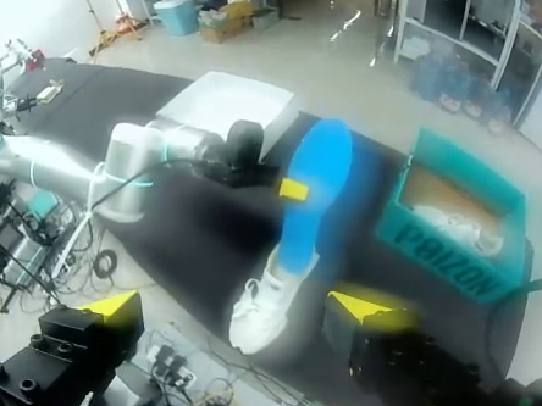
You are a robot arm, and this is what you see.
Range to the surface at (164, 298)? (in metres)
From the lens, the surface at (164, 298) is about 1.285 metres away.
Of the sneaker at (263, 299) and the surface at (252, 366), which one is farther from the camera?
Between the surface at (252, 366) and the sneaker at (263, 299), the object deeper in the scene is the surface at (252, 366).
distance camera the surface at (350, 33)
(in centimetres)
The depth of the surface at (350, 33) is 273.4 centimetres.
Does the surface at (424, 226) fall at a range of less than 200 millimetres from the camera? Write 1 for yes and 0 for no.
0
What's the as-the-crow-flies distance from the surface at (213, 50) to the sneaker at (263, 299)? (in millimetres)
distance from the surface at (213, 50) to the sneaker at (263, 299) is roughly 3124 millimetres
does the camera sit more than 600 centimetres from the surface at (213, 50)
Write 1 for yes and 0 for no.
0
